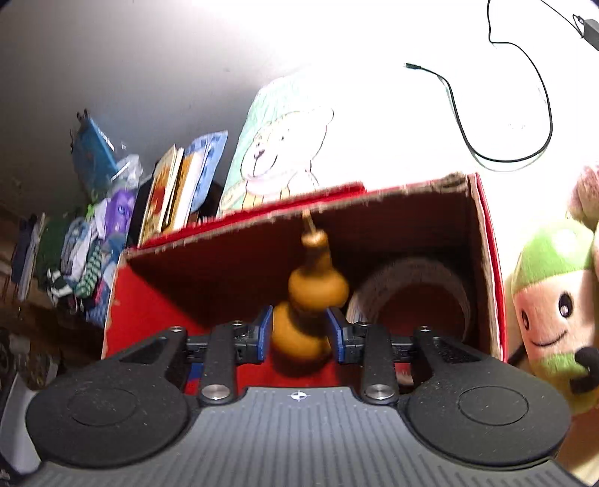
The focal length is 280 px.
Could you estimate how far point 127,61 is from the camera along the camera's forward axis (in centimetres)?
42.8

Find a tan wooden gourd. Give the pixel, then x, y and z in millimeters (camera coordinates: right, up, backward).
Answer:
(318, 284), at (10, -22, -147)

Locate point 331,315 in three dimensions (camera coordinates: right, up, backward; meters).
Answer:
(0.015, -0.034, -0.129)

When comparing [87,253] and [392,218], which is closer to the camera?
[392,218]

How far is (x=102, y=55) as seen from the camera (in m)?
0.398

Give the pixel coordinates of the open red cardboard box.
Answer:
[157, 299]

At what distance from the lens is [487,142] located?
0.225 metres

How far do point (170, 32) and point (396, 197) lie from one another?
54.8 cm

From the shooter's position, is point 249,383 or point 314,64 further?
point 314,64

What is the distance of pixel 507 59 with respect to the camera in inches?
9.30

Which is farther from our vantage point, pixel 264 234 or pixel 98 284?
pixel 98 284

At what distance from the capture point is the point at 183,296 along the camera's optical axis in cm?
29.5

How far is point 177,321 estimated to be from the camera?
0.929 ft

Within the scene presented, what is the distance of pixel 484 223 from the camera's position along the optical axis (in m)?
0.087

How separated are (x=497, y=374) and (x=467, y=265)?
10.8 centimetres

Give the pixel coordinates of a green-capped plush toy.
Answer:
[550,311]

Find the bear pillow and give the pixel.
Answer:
[284,149]

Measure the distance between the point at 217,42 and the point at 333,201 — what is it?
0.487 m

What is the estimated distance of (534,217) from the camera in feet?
0.580

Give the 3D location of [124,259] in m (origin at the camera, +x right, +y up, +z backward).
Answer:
(-0.175, -0.017, -0.239)

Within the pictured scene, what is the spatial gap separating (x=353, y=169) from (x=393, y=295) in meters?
0.150
